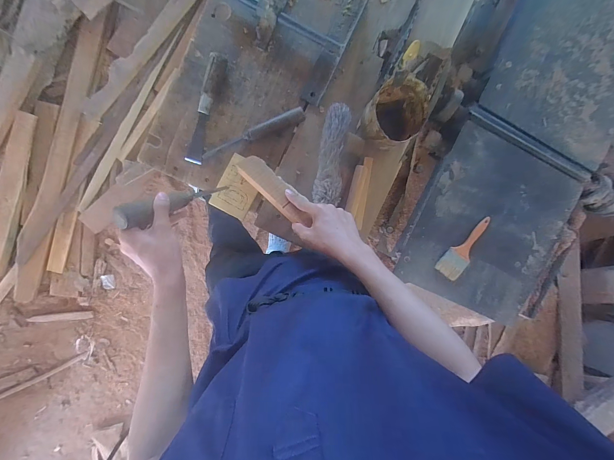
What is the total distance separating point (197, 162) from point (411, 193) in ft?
1.827

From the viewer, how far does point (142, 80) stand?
4.316ft

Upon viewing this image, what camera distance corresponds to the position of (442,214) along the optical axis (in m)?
0.732

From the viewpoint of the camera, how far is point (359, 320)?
1.299 feet

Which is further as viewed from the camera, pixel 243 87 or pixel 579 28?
pixel 579 28

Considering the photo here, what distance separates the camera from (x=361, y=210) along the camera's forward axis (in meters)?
0.642

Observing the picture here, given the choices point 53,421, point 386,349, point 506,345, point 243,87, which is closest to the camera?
point 386,349

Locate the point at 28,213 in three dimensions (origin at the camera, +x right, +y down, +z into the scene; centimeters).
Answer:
(-132.0, -8.0, 132.1)

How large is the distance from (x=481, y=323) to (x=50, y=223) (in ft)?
6.646

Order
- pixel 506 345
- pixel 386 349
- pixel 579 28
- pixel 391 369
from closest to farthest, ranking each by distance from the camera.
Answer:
pixel 391 369, pixel 386 349, pixel 579 28, pixel 506 345

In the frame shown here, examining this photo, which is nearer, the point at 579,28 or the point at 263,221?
the point at 263,221

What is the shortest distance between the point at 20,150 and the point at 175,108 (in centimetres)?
123.5

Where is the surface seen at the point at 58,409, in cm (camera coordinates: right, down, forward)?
(-136.8, 98.9, 153.2)

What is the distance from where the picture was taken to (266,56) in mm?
615

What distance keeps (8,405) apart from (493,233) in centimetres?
241.3

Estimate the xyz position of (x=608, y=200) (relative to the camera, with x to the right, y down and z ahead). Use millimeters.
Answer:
(846, -83, 778)

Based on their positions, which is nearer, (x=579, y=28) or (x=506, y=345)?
(x=579, y=28)

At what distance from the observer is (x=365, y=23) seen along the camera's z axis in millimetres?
614

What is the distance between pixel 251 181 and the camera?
0.578 meters

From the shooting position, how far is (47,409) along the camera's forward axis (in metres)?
1.513

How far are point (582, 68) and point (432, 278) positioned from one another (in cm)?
66.5

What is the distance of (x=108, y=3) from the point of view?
123.8 cm

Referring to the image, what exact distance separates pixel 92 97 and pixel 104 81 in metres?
0.098
